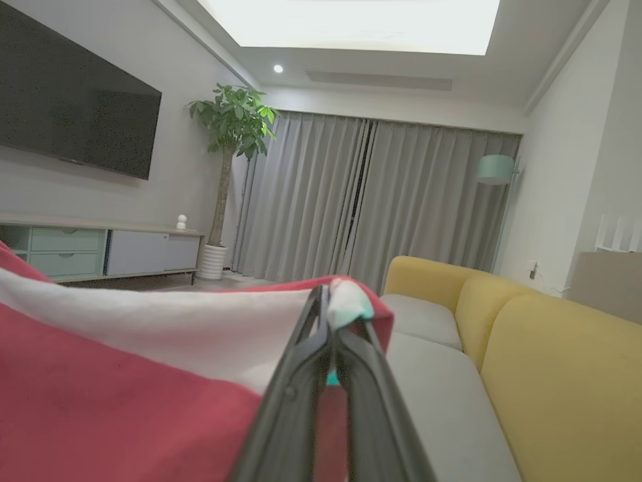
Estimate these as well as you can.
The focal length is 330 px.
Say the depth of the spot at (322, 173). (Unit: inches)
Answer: Roughly 152.8 inches.
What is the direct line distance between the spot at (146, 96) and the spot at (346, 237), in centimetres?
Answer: Around 225.6 centimetres, point to point.
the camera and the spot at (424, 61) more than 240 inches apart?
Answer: No
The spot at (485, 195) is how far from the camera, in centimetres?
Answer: Maybe 335.1 centimetres.
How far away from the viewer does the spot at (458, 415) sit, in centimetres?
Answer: 78.4 centimetres from the camera.
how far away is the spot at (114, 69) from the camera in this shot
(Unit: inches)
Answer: The camera is 92.3 inches from the spot at (114, 69).
